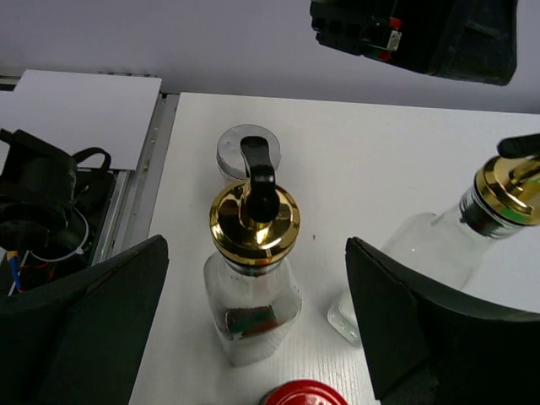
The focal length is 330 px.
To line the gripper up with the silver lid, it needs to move 0.03 meters left.
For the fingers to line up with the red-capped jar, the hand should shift 0.03 meters right.
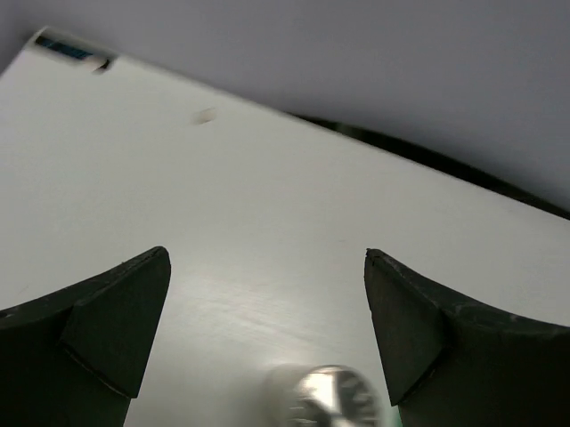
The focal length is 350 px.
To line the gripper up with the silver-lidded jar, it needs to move 0.03 meters right.
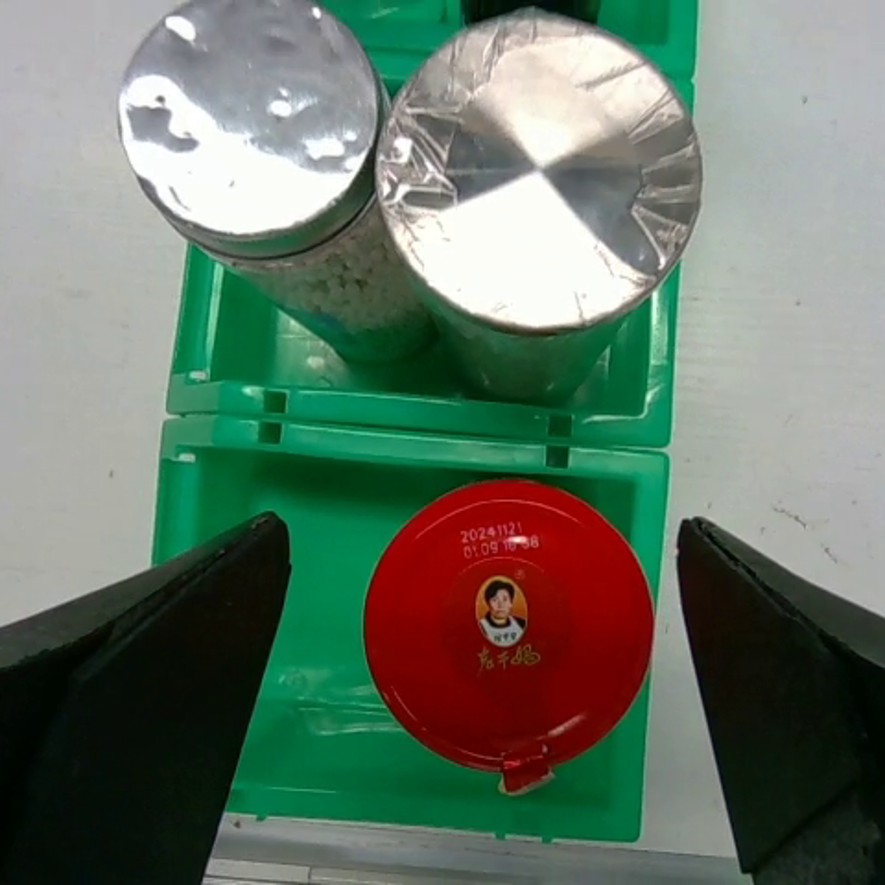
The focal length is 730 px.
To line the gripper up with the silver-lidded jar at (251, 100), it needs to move 0.05 meters left.
